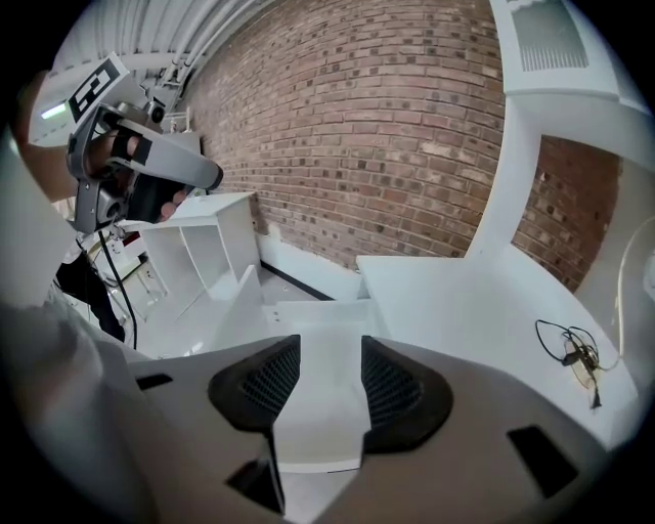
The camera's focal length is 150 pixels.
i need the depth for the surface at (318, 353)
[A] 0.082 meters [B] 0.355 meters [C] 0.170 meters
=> B
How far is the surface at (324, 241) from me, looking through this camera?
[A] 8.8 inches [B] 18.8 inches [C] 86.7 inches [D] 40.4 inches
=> D
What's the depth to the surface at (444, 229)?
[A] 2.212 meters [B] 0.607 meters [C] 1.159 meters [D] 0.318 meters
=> B
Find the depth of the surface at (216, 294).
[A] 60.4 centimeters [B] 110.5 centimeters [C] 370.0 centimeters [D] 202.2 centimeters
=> B
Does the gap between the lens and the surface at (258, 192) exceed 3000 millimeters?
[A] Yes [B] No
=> B
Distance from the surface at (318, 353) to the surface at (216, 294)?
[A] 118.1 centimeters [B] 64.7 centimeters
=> A
